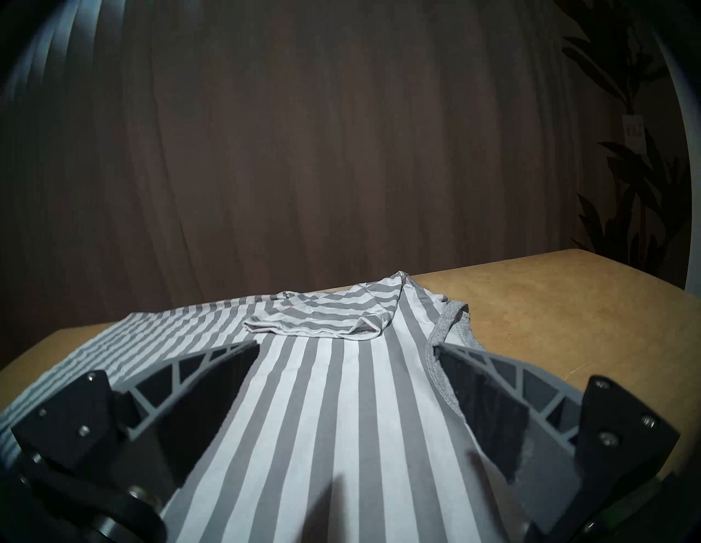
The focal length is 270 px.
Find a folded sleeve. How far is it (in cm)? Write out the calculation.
Pixel: (329, 314)
Opposite edges: (248, 330), (396, 303)
Size in pixels = √((396 − 248)² + (330 − 303)²) = 150 px
Real size ≈ 21.4 cm
Depth = focal length × real size / size in pixels = 270 × 21.4 / 150 = 38.5 cm
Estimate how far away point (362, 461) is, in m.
0.16
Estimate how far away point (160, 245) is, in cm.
100.5
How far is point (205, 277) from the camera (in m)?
1.04
